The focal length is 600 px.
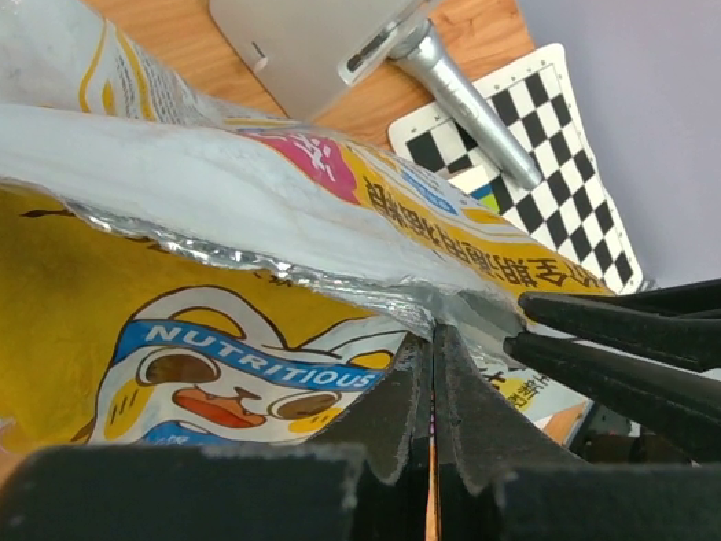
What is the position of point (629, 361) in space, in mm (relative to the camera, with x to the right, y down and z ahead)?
(63, 22, 133)

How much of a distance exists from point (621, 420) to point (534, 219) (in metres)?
0.253

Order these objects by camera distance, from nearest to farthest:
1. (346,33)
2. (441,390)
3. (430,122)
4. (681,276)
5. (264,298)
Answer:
(441,390), (264,298), (346,33), (430,122), (681,276)

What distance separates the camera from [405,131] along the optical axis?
1.727 ft

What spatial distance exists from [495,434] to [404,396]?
0.066 feet

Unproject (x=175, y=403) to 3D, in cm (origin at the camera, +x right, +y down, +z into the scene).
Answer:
(-6.1, 4.4, 20.8)

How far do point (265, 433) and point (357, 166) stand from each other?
4.36 inches

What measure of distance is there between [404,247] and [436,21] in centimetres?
49.6

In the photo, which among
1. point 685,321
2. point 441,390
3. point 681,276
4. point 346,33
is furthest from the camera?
point 681,276

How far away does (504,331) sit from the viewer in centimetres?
14.9

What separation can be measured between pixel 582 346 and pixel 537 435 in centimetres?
6.8

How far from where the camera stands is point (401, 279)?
0.134 m

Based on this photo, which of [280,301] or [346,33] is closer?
[280,301]

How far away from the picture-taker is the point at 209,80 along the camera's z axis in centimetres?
41.6

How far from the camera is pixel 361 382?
203 mm

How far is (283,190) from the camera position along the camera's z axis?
0.136 meters

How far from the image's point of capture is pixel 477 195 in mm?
559

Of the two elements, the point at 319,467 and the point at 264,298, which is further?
the point at 264,298

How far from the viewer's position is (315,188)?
0.469ft

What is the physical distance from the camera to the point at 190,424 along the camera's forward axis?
220 mm

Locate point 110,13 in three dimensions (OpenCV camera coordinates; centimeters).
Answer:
(-15.0, -15.7, 38.0)

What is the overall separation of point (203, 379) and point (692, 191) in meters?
0.703

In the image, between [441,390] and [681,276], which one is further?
[681,276]
